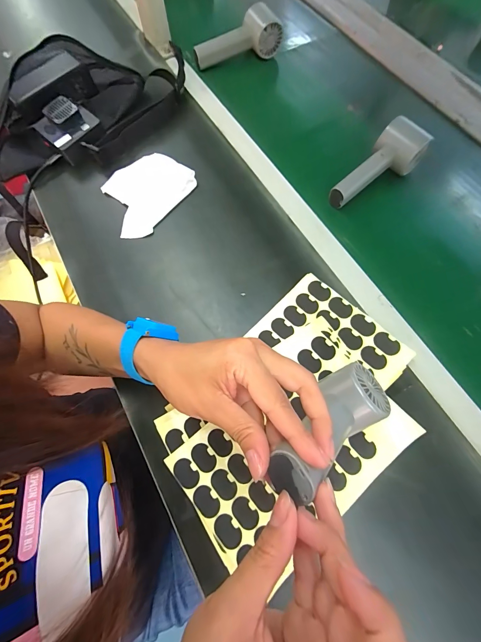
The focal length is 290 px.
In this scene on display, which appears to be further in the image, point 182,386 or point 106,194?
point 106,194

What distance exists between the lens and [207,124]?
47.3cm

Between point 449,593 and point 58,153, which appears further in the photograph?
point 58,153

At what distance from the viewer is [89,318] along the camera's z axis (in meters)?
0.295

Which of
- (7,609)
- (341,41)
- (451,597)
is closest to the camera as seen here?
(7,609)

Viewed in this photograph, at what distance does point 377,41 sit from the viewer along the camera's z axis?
1.796ft

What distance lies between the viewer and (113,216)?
17.04 inches

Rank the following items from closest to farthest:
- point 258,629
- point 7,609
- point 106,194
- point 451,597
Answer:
point 258,629
point 7,609
point 451,597
point 106,194

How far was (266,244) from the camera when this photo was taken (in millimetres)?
406

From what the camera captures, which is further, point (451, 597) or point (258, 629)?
point (451, 597)

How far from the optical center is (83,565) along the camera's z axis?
199mm

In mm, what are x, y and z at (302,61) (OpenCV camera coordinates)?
(116, -486, 546)

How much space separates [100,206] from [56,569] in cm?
42.8

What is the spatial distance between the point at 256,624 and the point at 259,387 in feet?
0.351

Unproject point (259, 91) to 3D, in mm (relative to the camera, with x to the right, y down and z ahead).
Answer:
(35, -411, 523)

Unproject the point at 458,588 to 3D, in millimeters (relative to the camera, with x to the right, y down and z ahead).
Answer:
(204, 251, 273)

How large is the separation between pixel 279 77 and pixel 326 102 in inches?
3.91

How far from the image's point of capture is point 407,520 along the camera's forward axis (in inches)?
11.45

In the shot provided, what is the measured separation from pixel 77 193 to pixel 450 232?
55.6cm

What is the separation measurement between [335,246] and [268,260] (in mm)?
90

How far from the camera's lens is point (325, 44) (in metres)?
0.560

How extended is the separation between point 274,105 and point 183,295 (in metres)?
0.397

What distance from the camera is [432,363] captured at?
32.7 cm
